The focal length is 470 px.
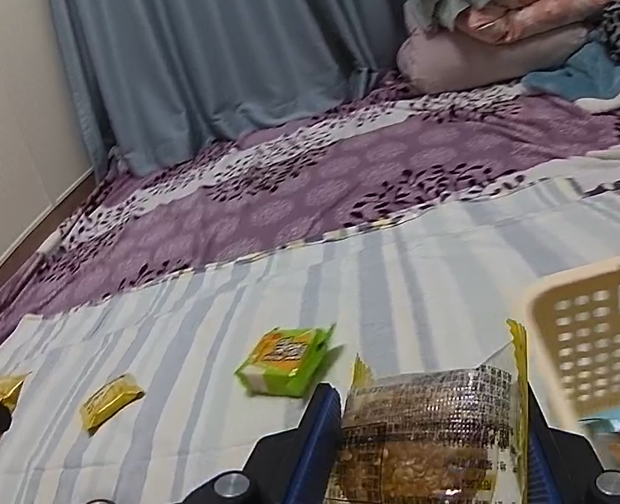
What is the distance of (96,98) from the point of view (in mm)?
1553

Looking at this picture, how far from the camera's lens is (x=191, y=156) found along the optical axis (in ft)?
5.229

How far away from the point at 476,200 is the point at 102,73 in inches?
55.14

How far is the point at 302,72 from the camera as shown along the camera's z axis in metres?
1.496

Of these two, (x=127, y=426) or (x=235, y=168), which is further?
(x=235, y=168)

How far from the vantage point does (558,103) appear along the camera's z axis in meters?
0.976

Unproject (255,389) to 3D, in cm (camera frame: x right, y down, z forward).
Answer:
(-4.9, 11.4, 38.7)

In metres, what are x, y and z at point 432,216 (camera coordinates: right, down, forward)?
(0.187, -0.055, 0.711)

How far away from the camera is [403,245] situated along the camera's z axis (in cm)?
56.0

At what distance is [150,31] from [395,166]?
1.042 metres

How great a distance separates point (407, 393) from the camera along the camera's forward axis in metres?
0.104

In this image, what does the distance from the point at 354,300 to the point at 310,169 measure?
2.202ft

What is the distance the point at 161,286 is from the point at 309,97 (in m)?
0.933

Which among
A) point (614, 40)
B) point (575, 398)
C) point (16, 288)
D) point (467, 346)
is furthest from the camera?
point (16, 288)

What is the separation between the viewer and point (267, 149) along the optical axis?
1357mm

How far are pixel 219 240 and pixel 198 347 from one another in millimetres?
453

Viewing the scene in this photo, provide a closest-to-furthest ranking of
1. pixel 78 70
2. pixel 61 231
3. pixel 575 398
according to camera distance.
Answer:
1. pixel 575 398
2. pixel 61 231
3. pixel 78 70

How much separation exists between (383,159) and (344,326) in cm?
65.7

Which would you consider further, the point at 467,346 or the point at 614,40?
the point at 614,40

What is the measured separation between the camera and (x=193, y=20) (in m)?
1.432

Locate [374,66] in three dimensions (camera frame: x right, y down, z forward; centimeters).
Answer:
(19.2, -62.4, 149.6)

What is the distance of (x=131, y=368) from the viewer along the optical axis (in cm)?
51.4

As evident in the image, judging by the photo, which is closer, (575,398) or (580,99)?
(575,398)
